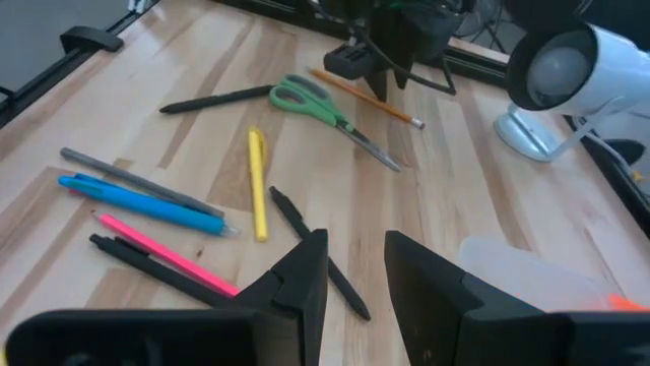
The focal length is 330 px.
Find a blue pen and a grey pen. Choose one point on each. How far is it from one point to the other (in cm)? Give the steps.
Blue pen: at (95, 188), depth ≈ 25.8 cm
Grey pen: at (73, 156), depth ≈ 28.1 cm
Offset in the image plane ≈ 4.5 cm
Depth offset = 28.1 − 25.8 = 2.3 cm
Total distance = √(offset in the image plane² + depth offset²) = √(4.5² + 2.3²) = 5.1 cm
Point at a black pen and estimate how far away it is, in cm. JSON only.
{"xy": [289, 211], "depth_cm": 29.9}
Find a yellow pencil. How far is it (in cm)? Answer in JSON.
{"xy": [256, 137], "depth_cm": 34.7}
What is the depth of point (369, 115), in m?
0.45
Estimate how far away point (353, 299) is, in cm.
26.0
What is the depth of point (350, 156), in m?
0.38
